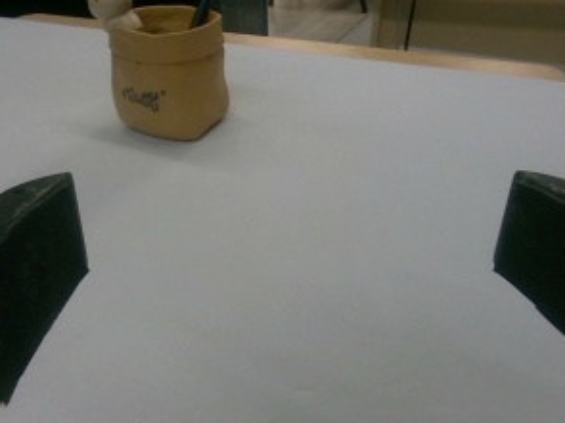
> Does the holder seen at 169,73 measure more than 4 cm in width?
Yes
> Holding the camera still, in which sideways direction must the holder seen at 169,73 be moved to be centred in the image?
Right
